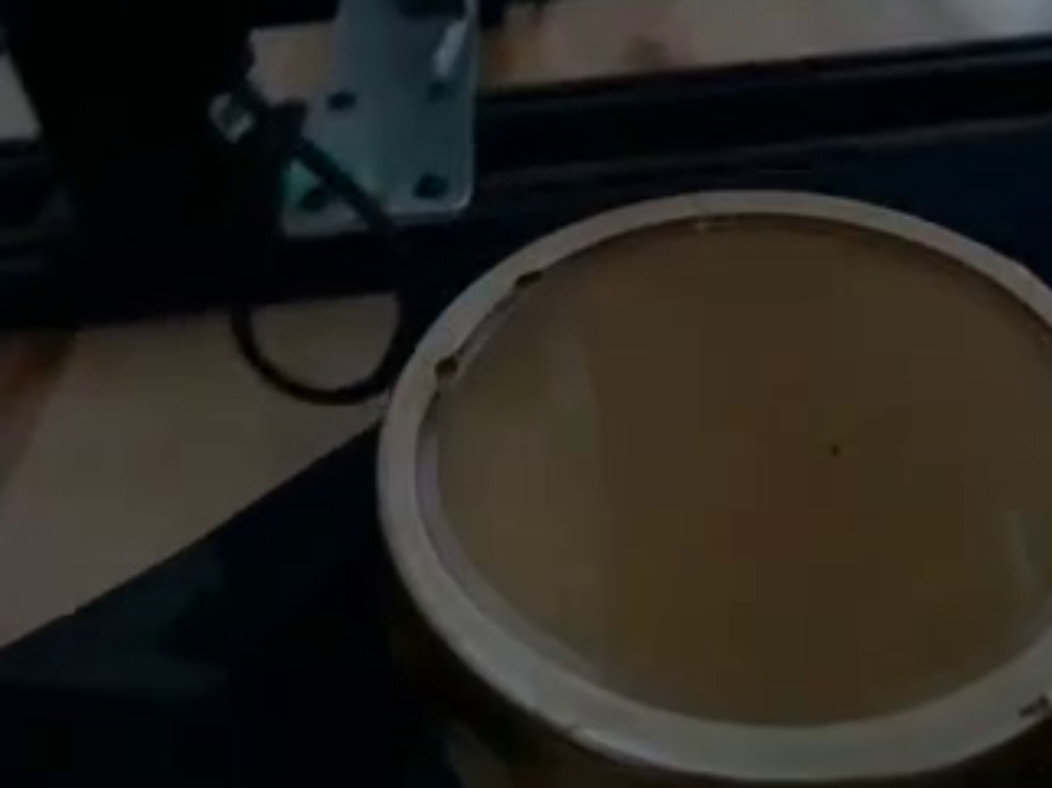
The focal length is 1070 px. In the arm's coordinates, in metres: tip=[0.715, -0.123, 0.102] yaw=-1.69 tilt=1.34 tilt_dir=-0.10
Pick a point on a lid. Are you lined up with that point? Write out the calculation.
Lid: pixel (775, 475)
Where the gripper would land, going straight down: (763, 448)
Error right in the image ~ 0.001 m
Error up in the image ~ -0.014 m
Image right, in the arm's axes = (cos(yaw), sin(yaw)) = (cos(-1.69), sin(-1.69)) = (-0.119, -0.993)
Image up, in the arm's axes = (-sin(yaw), cos(yaw)) = (0.993, -0.119)
Move = error right * image right + error up * image up = 0.001 * (-0.119, -0.993) + (-0.014) * (0.993, -0.119) = (-0.014, 0.001) m
New position = tip + move = (0.715, -0.123) + (-0.014, 0.001) = (0.701, -0.122) m
Length of the move = sqrt((-0.014)**2 + 0.001**2) = 0.014 m
Lined up (within 0.02 m)? 0.014 < 0.02, so yes
